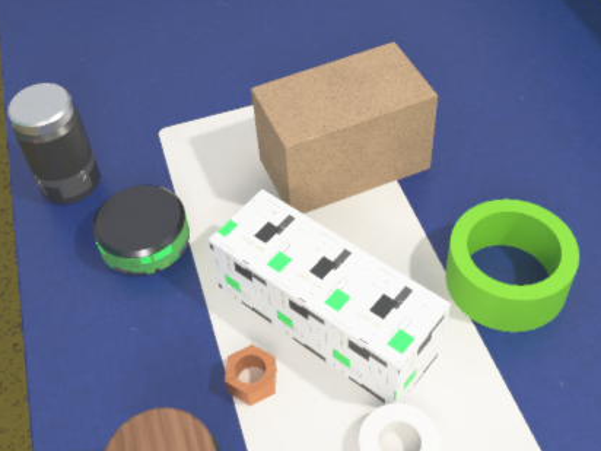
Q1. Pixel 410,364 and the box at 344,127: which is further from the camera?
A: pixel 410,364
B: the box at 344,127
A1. B

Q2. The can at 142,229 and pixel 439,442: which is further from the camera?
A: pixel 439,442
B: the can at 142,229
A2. B

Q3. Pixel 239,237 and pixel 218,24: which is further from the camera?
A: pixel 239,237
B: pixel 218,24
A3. B

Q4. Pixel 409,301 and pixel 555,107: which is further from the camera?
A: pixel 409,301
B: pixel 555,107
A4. B

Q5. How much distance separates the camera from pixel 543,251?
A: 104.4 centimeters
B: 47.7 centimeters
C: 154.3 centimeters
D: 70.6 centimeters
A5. D

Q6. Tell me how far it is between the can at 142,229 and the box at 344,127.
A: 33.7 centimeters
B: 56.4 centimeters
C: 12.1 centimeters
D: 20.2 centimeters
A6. D

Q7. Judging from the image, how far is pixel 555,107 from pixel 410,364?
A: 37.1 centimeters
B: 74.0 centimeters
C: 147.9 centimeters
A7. A

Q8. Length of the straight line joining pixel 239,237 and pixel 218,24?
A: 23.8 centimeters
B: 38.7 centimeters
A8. B

